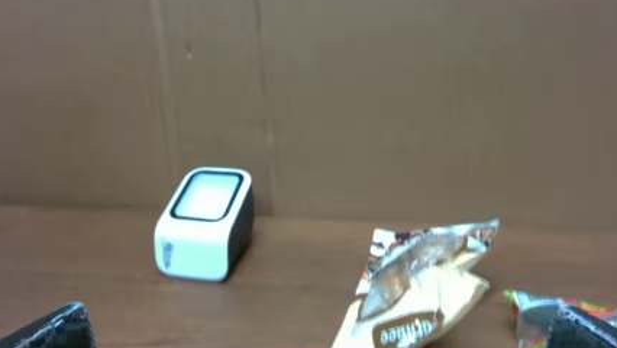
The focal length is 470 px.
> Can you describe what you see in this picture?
A white and black boxy device and some crinkly packets sit on a brown wooden surface in front of a cardboard backdrop, with dark gripper tips at the lower corners.
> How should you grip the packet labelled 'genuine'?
Gently, without crushing it.
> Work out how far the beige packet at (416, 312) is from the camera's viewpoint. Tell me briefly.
39.4 cm.
